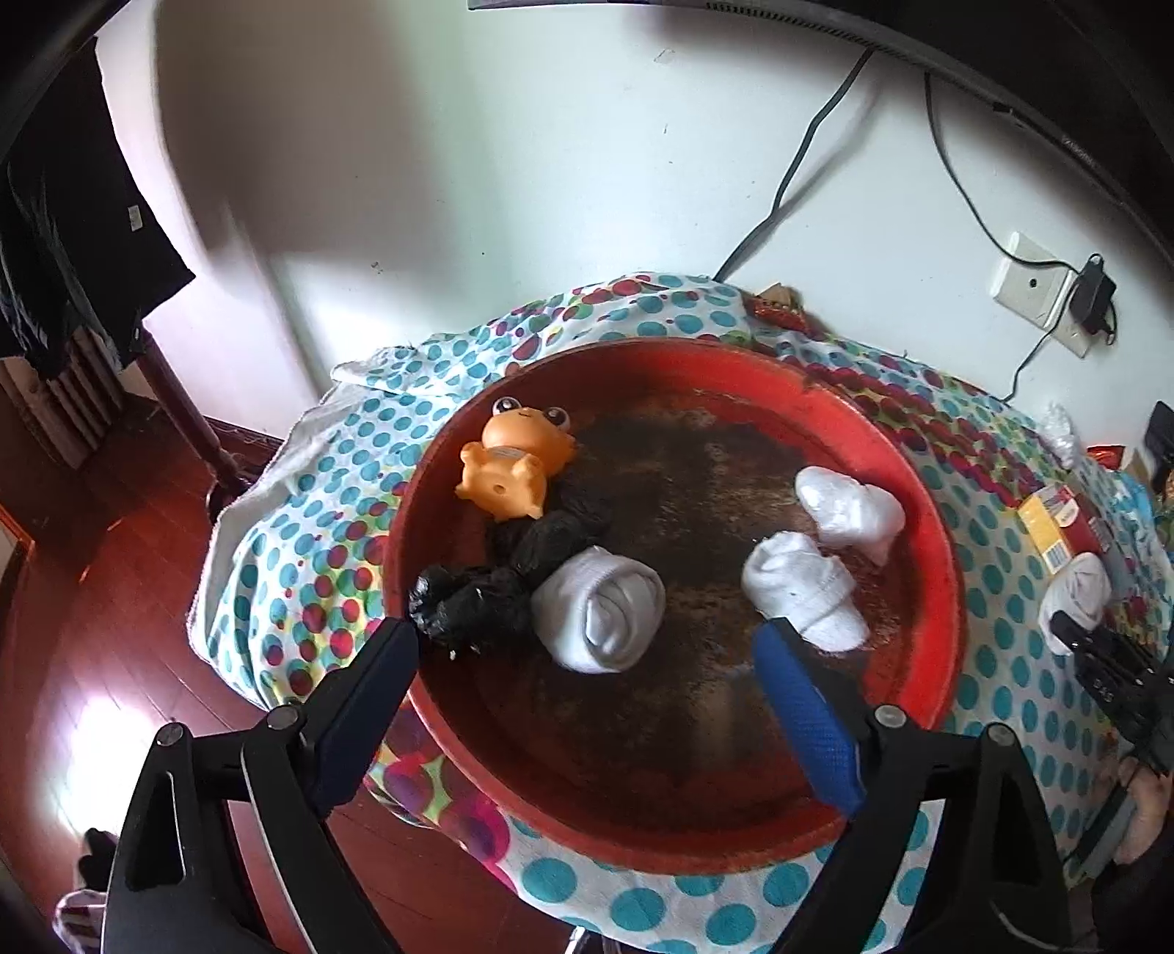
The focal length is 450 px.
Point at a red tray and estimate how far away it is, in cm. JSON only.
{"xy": [662, 766], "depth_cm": 18.0}
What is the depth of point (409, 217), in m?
0.442
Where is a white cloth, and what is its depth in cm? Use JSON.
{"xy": [601, 607], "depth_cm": 17.9}
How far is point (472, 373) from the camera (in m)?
0.479
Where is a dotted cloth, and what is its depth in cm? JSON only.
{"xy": [299, 604], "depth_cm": 33.2}
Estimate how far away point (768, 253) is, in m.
0.369
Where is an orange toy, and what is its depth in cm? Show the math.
Position in the image: (523, 435)
Edges: (486, 511), (539, 411)
Size in pixels = √((539 − 486)² + (511 − 411)²) = 113 px
Actual size ≈ 6.3 cm
Distance = focal length × actual size / size in pixels = 450 × 6.3 / 113 = 25.1 cm
